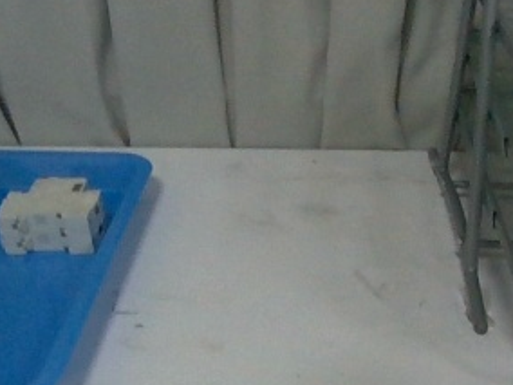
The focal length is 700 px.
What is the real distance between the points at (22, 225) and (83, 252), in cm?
5.3
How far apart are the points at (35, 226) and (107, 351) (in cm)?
14.9
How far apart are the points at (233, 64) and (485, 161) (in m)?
0.279
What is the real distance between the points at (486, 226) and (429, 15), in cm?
24.0
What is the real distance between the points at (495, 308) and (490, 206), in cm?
7.7
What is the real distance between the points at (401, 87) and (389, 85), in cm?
1.5
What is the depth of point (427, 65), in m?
0.675
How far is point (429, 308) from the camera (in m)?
0.536
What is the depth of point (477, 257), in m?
0.542
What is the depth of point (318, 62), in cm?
67.1
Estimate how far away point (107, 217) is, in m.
0.589
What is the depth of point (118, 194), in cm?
61.6
